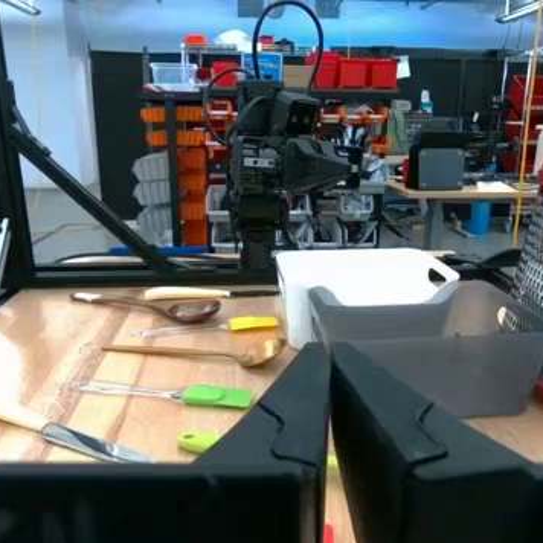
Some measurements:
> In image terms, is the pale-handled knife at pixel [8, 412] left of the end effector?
yep
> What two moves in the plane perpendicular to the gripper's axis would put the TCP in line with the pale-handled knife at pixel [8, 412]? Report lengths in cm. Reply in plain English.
To center the pale-handled knife at pixel [8, 412] on the tool axis, the gripper moves 21.4 centimeters left and 17.1 centimeters down.
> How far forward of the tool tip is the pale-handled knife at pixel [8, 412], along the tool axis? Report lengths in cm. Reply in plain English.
Along where the gripper points, the separation between its tips and the pale-handled knife at pixel [8, 412] is 21.7 centimeters.
